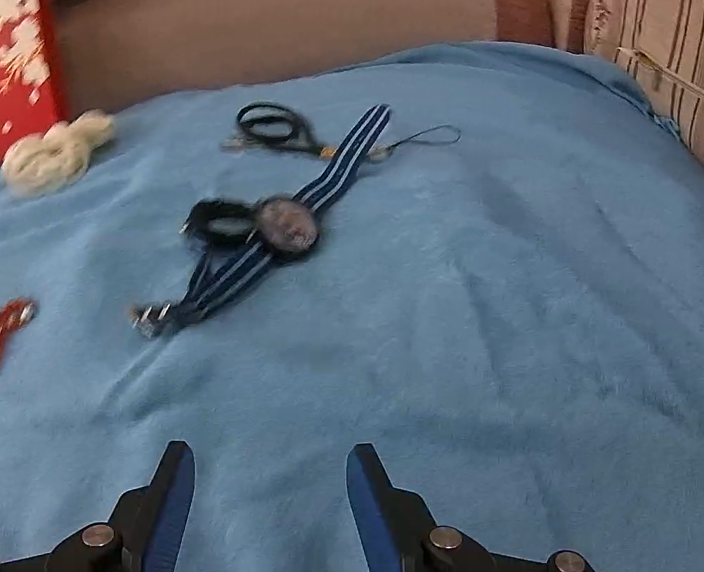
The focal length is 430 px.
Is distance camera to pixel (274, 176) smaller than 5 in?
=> no
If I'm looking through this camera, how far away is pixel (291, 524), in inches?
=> 5.7 in
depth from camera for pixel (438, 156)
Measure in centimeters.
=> 29.7 cm
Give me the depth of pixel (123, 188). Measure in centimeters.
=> 29.7 cm
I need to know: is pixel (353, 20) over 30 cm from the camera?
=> yes
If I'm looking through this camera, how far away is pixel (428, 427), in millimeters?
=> 171 mm
